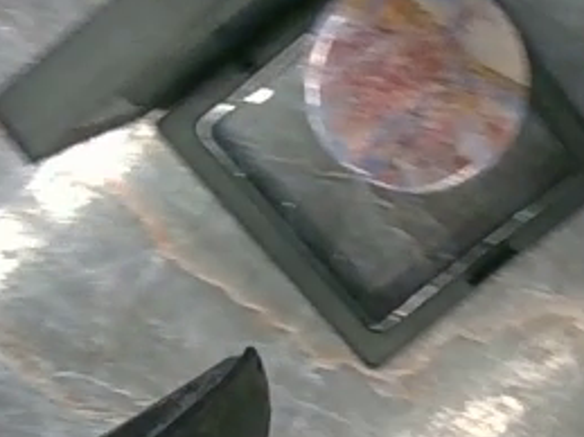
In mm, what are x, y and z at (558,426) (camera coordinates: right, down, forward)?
(62, 49, 220)

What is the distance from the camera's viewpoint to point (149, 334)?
22.5 cm

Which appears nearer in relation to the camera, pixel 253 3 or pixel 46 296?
pixel 253 3

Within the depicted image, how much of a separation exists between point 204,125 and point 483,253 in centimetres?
6.4

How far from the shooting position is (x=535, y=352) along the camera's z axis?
0.710 feet

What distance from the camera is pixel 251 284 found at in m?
0.220

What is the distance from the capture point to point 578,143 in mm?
201

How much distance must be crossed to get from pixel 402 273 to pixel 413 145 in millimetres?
33

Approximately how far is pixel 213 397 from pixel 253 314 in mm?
93

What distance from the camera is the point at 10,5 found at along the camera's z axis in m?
0.214

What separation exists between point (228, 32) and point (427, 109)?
0.144 ft

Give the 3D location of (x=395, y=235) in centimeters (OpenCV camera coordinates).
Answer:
(2.3, 0.4, 21.3)

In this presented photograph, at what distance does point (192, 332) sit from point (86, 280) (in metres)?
0.024

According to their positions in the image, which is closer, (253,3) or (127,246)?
(253,3)

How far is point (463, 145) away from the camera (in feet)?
0.642

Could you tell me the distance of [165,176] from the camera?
21.8 cm

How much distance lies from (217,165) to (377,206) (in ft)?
0.112

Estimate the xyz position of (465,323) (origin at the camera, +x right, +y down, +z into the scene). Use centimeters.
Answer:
(3.9, 2.4, 21.7)

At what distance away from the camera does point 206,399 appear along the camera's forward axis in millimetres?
127

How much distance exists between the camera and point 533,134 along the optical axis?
20.4 centimetres
